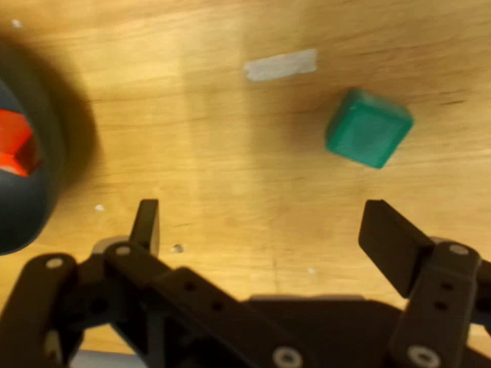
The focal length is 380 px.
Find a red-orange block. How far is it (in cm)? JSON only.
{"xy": [0, 142], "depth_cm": 26.1}
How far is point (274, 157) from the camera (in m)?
0.25
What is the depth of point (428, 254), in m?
0.12
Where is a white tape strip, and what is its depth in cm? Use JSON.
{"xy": [275, 67], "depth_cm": 22.3}
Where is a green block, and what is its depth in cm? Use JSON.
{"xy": [369, 128], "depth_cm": 20.2}
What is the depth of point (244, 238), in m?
0.30
